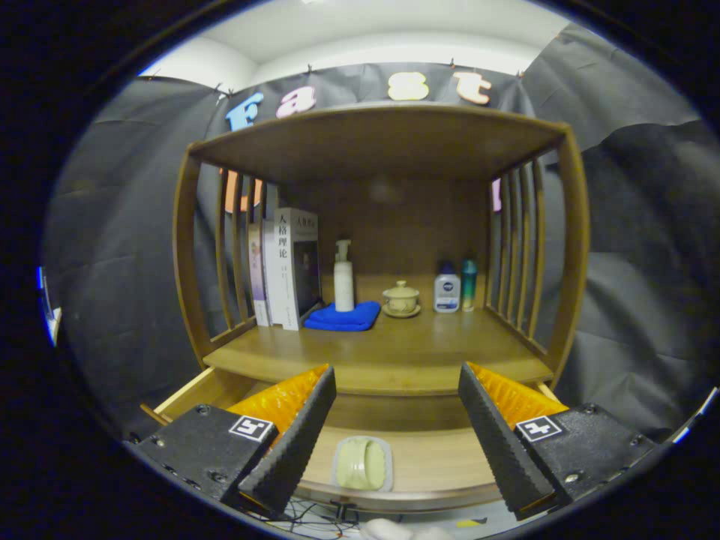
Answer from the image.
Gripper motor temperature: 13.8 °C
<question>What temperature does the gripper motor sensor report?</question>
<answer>13.8 °C</answer>
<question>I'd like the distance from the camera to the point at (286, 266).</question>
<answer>45.1 centimetres.</answer>
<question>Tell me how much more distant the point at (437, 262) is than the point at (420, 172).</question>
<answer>7.6 centimetres.</answer>
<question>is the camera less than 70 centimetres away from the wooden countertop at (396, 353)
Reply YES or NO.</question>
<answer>YES.</answer>
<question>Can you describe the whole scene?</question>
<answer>A wooden cabinet with slatted sides stands in front of dark sheeting, with colourful letters above it. Its shelf holds several household items, and an open drawer below has a pale green object in it. Two black and orange gripper jaws reach in from the lower part of the view.</answer>
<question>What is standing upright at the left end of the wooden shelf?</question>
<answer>A few books are standing there.</answer>
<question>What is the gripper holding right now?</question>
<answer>The gripper isn't holding anything; its jaws are open and empty.</answer>
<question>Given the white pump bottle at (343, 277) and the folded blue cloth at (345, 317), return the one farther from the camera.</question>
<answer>The white pump bottle.</answer>
